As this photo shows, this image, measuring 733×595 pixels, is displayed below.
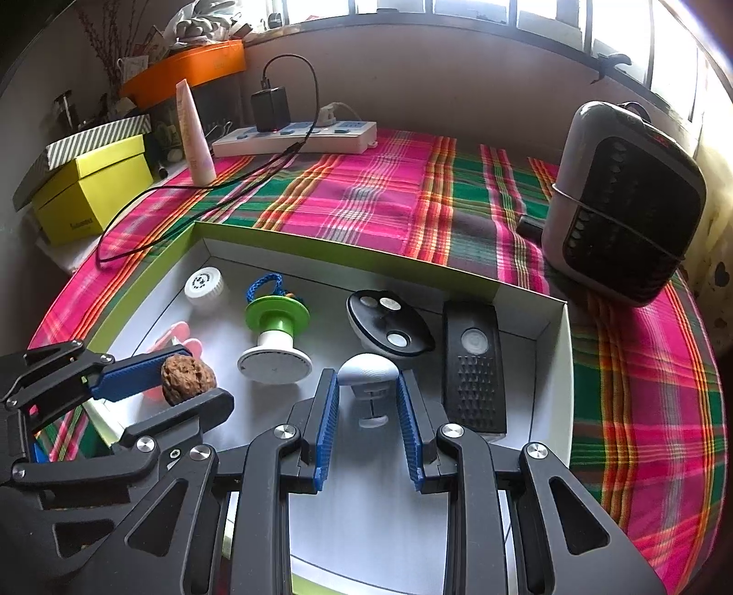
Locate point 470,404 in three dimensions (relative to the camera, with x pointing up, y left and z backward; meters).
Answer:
(-0.038, -0.042, -0.101)

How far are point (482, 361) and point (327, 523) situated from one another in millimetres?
95

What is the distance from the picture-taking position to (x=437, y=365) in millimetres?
134

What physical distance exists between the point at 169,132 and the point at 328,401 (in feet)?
1.898

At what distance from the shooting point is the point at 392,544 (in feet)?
0.276

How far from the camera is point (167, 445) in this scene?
0.075m

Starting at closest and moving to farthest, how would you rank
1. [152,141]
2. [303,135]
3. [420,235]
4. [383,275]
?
1. [383,275]
2. [420,235]
3. [303,135]
4. [152,141]

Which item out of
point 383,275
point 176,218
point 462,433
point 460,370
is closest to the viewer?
point 462,433

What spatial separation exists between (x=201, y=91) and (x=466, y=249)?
1.758ft

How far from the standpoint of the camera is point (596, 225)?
0.125 metres

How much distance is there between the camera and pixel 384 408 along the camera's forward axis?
0.122 m

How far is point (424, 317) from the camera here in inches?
5.91

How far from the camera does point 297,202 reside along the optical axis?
0.236m

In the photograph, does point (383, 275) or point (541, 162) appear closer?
point (383, 275)

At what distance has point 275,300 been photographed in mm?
124

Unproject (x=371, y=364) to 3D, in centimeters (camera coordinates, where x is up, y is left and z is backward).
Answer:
(-2.3, -0.3, -11.2)

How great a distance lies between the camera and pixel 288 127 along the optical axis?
340mm

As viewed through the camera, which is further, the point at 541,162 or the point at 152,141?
the point at 152,141

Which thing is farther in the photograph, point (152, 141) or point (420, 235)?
point (152, 141)

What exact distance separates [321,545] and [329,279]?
0.139m

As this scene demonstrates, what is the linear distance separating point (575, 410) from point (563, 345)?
46 mm

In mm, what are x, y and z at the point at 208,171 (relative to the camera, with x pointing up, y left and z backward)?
(169, 194, -282)

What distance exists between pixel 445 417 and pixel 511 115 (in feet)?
1.590
